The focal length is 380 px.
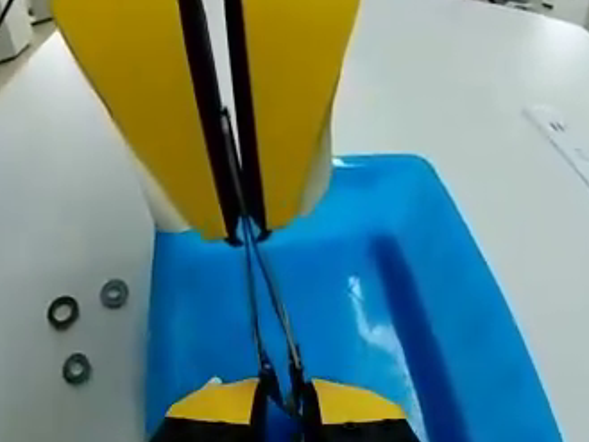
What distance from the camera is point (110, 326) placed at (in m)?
0.162

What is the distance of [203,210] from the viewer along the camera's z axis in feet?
0.177

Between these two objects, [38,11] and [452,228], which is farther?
[38,11]

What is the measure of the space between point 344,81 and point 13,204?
293mm

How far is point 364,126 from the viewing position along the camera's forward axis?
0.277 m

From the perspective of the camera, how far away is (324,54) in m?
0.049

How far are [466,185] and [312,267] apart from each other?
12.7cm

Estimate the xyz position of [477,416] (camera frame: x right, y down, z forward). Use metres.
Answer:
(0.069, 0.074, 0.117)

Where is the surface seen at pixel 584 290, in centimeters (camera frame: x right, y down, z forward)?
(17.6, 4.4, 17.8)

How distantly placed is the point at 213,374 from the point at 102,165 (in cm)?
17.3

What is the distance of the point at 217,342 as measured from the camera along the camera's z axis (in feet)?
0.521

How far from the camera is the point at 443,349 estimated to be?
14.5 cm

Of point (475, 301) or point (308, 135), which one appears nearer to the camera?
point (308, 135)

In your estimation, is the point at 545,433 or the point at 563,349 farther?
the point at 563,349

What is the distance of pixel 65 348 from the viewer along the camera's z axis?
0.498 ft

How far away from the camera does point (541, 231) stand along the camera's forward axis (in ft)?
0.688

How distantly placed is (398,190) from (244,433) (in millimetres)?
132
